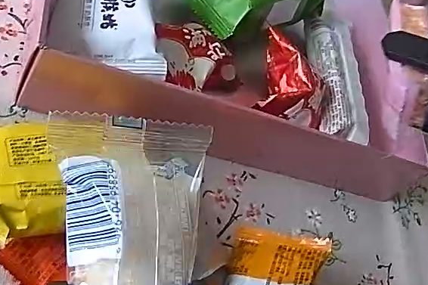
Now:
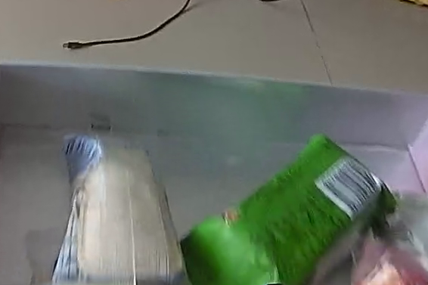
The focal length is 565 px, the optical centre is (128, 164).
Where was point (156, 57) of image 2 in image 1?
out of view
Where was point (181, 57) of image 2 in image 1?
out of view
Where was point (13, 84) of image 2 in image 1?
out of view
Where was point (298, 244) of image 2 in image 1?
out of view
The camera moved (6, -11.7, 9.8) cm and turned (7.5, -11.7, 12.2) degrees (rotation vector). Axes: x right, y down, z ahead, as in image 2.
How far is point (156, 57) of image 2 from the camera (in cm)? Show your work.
Same point in image 1: out of view, so can't triangulate
Estimated depth ≈ 81.6 cm
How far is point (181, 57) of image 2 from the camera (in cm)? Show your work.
Same point in image 1: out of view, so can't triangulate
Estimated depth ≈ 82.1 cm
